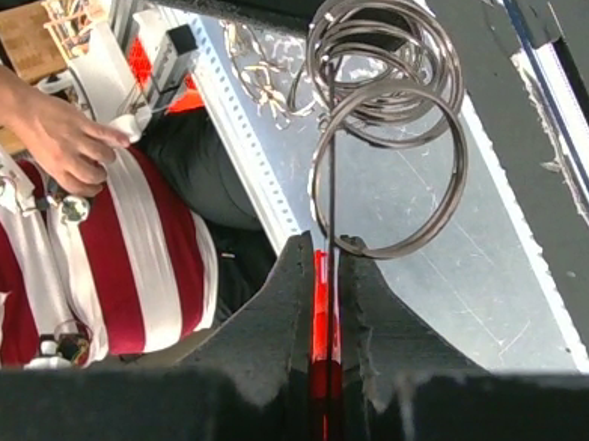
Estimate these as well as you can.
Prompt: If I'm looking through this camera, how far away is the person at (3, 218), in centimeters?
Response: around 82.8cm

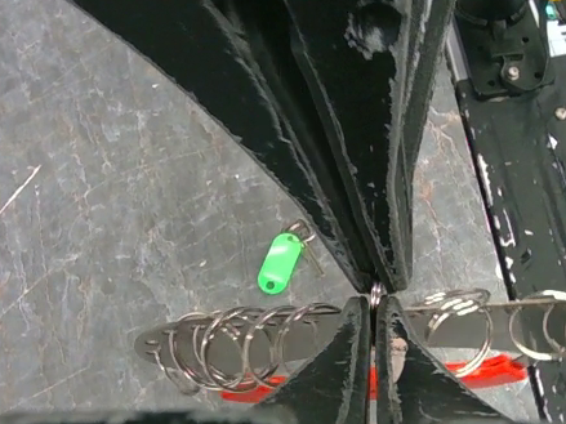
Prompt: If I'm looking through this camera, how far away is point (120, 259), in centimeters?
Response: around 47.0cm

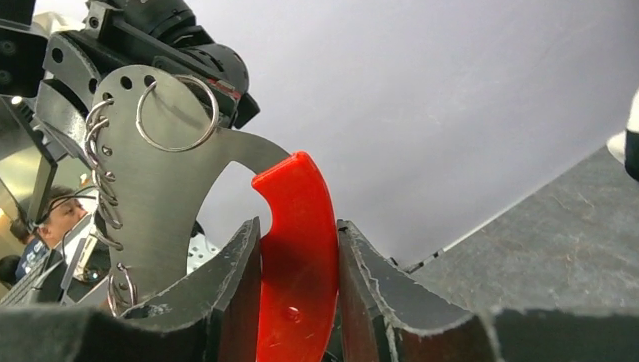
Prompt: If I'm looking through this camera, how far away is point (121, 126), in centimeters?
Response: around 18.8cm

